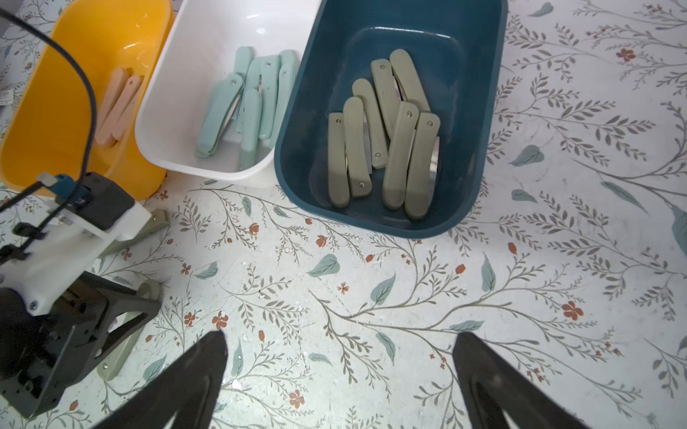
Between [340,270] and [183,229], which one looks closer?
[340,270]

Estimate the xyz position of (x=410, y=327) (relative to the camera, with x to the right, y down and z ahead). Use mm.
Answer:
(65, 102, 223)

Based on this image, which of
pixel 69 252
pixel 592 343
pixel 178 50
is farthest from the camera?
pixel 178 50

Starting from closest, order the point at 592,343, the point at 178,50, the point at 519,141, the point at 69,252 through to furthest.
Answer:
the point at 69,252 → the point at 592,343 → the point at 519,141 → the point at 178,50

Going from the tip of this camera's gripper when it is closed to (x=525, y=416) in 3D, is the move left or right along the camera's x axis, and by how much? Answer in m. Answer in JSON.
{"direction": "right", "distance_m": 0.047}

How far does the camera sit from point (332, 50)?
0.260m

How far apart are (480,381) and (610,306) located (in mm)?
220

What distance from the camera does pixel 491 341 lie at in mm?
211

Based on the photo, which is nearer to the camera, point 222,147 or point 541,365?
point 541,365

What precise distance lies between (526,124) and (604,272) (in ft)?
0.469

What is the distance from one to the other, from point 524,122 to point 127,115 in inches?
18.62

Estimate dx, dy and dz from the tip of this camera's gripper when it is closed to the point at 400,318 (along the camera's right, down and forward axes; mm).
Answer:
(56, 44, 131)

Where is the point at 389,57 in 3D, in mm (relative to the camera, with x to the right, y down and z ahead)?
(57, -167, 282)

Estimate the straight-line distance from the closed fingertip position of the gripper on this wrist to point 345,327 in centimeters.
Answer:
14.7

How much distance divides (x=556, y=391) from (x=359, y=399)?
163mm

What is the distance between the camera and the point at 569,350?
20.1cm

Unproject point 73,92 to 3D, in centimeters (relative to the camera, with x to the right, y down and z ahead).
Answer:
(-34.6, -14.3, 31.1)

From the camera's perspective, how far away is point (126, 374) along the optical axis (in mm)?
254

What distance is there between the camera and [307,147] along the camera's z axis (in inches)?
9.68

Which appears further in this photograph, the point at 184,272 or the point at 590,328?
the point at 184,272

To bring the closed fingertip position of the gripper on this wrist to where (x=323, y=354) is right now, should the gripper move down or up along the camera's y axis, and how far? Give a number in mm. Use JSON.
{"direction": "down", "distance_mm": 78}

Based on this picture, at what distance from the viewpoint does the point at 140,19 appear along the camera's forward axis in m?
0.321

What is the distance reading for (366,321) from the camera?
0.754ft

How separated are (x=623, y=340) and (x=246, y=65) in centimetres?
45.5

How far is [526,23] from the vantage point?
27.0cm

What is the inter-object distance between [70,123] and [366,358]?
45.1 centimetres

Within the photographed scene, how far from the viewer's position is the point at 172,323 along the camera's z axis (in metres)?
0.259
